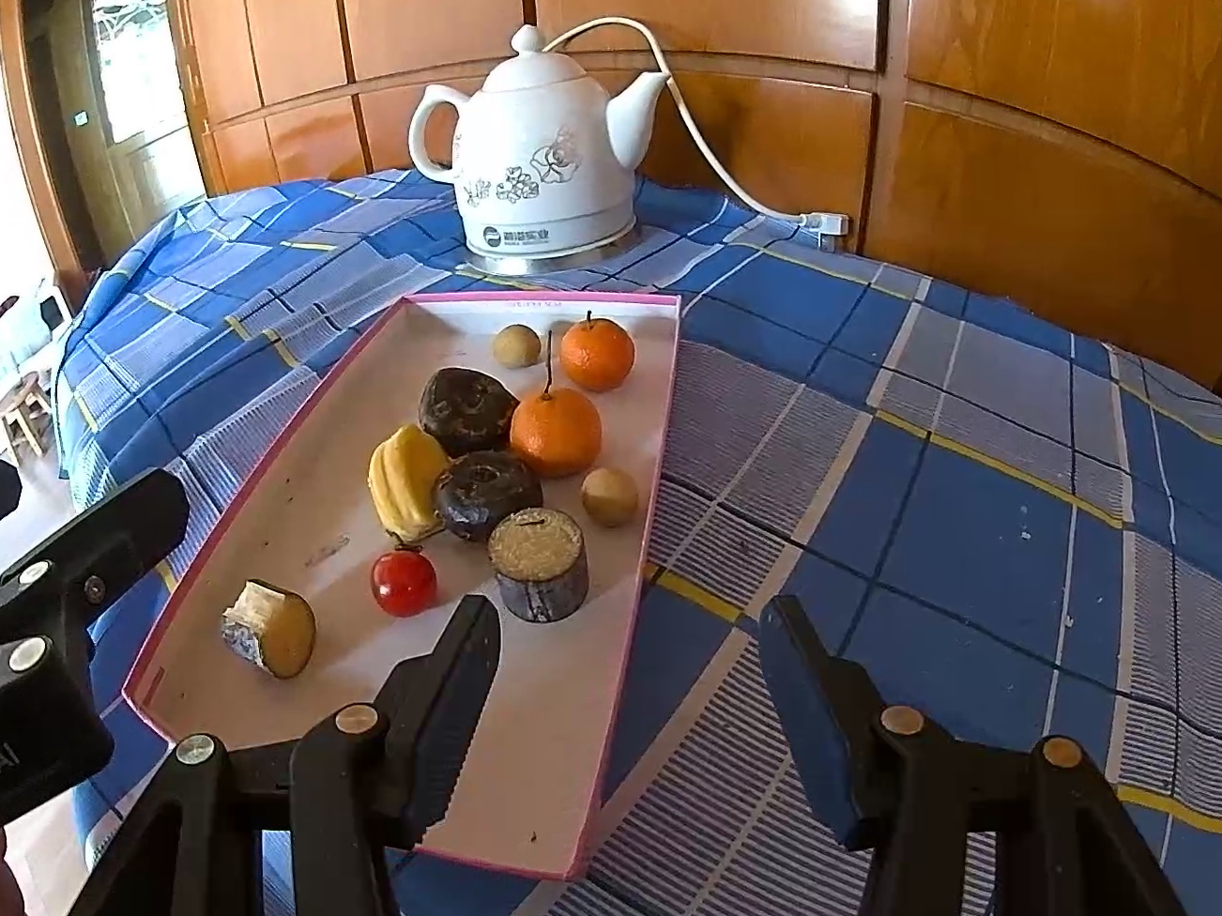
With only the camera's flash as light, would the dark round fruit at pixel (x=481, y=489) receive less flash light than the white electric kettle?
no
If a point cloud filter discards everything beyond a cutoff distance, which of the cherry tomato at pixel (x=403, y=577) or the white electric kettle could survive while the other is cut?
the cherry tomato
